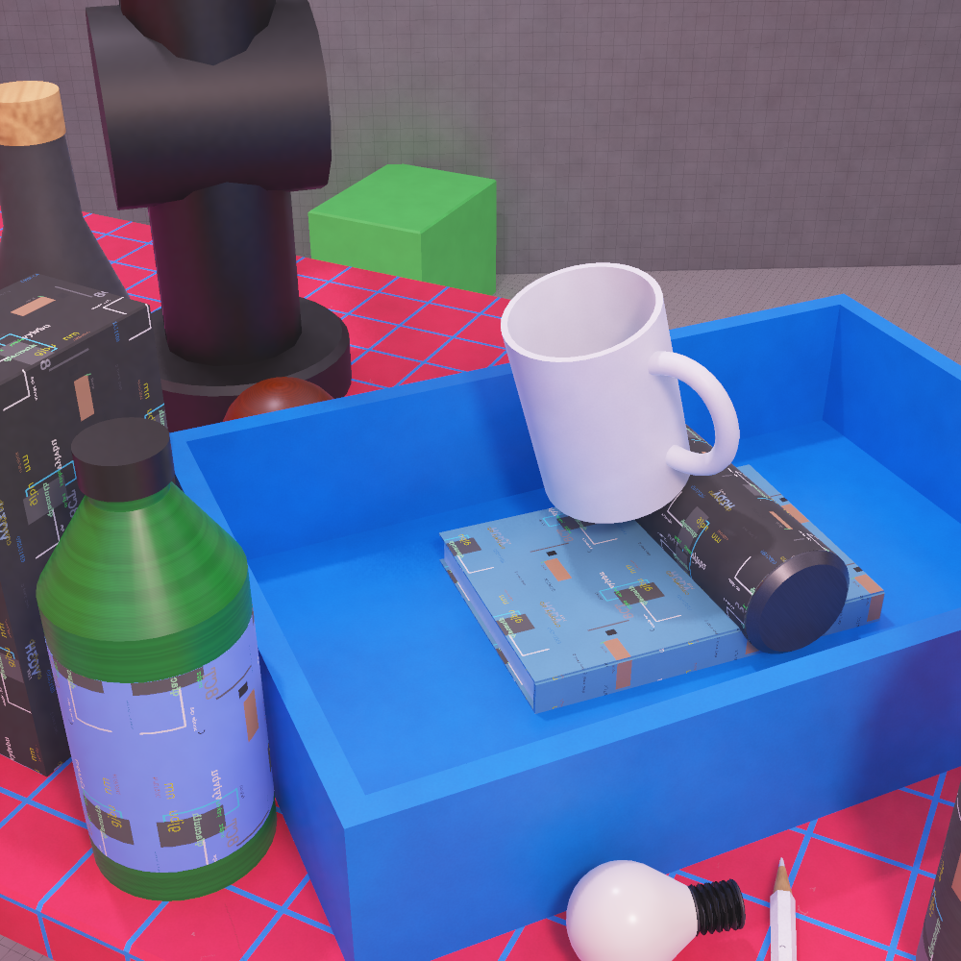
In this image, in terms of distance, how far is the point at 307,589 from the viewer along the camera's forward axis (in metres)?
0.631

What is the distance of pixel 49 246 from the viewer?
21.45 inches

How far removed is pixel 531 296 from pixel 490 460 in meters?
0.113

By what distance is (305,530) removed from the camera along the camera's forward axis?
65.6 centimetres

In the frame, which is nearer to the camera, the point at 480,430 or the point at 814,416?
the point at 480,430

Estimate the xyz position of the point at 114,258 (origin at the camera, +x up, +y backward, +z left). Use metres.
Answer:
(0.162, -0.975, 0.266)

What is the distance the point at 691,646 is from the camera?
572 millimetres

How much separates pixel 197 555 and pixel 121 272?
1.893 ft

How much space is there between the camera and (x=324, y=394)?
26.62 inches

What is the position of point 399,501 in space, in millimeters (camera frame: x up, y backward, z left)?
(-10, -671, 41)

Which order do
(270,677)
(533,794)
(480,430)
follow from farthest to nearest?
(480,430), (270,677), (533,794)

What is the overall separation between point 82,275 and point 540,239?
8.493 feet

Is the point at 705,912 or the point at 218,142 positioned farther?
the point at 218,142

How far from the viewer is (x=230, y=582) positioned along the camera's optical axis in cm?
43.5

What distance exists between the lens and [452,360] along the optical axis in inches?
32.91

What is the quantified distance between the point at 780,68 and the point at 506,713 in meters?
2.618

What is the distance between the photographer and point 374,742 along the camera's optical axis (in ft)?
1.784
